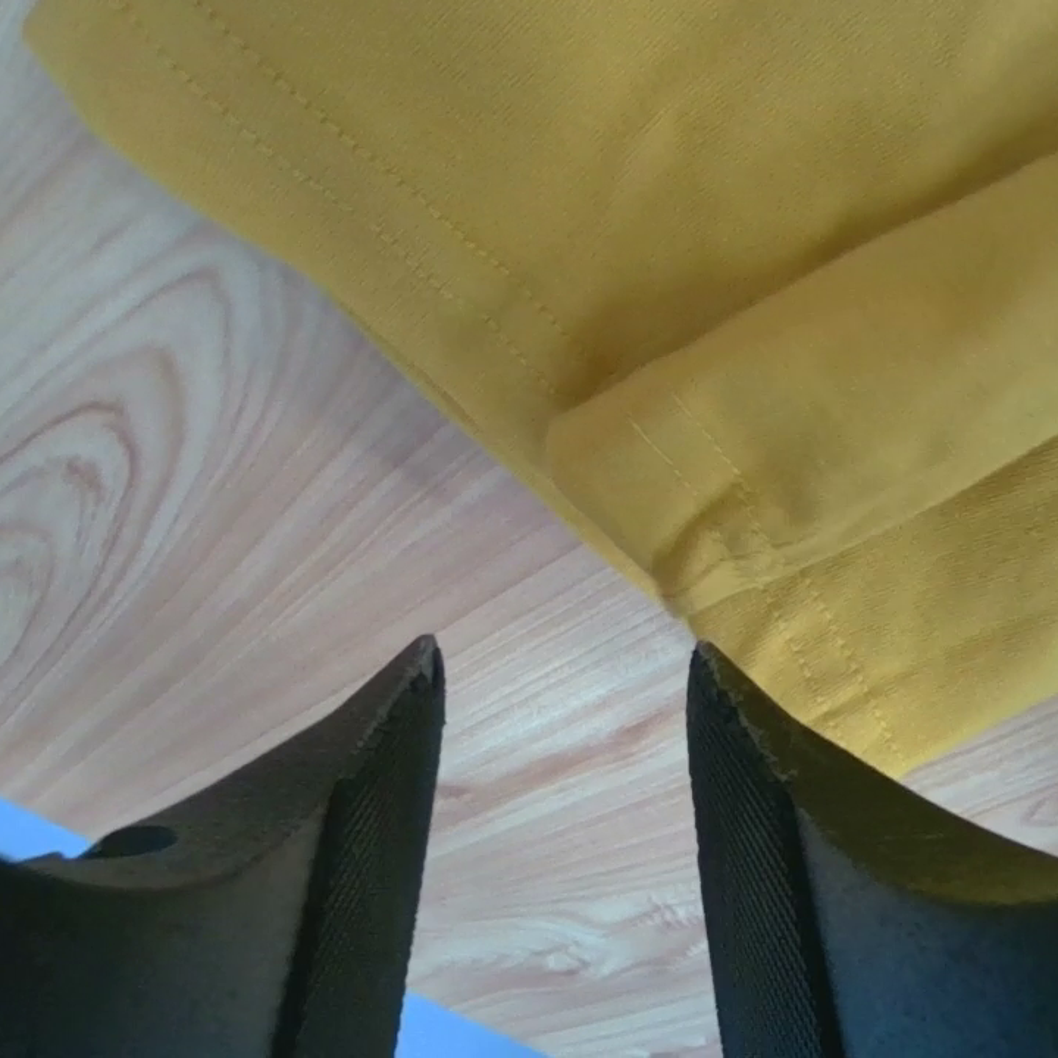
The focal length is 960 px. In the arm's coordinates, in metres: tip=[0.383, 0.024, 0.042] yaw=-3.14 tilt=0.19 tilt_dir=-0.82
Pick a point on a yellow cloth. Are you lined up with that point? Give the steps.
Yellow cloth: at (949, 306)
Going straight down, the gripper lands at: (583, 554)
Offset right in the image ≈ 0.047 m
Offset up in the image ≈ 0.055 m
Image right, in the arm's axes = (cos(yaw), sin(yaw)) = (cos(-3.14), sin(-3.14)) = (-1.000, -0.002)
Image up, in the arm's axes = (-sin(yaw), cos(yaw)) = (0.002, -1.000)
Move = offset right * image right + offset up * image up = 0.047 * (-1.000, -0.002) + 0.055 * (0.002, -1.000) = (-0.047, -0.055) m
Target = tip + move = (0.383, 0.024) + (-0.047, -0.055) = (0.336, -0.031) m
Length of the move = sqrt((-0.047)^2 + (-0.055)^2) = 0.072 m
Lined up (within 0.02 m)? 0.072 >= 0.02, so no
